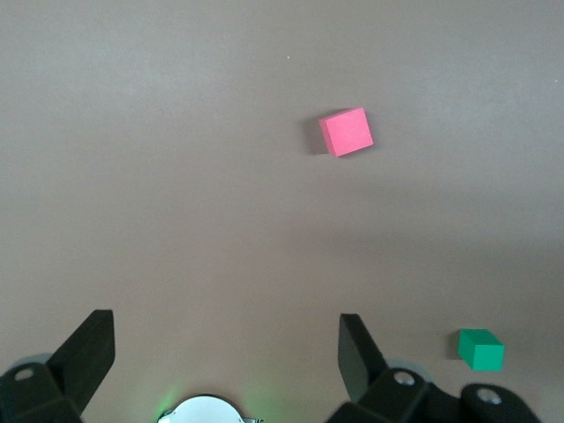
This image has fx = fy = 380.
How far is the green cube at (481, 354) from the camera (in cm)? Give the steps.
True size ≈ 6.9 cm
Edge pixels: (481, 329), (481, 371)
Size in pixels = 371 − 329 = 42 px
Distance from the camera = focal length × true size ÷ size in pixels = 380 × 6.9 ÷ 42 = 62.4 cm
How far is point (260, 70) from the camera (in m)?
0.620
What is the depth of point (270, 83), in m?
0.624
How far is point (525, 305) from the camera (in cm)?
68.4
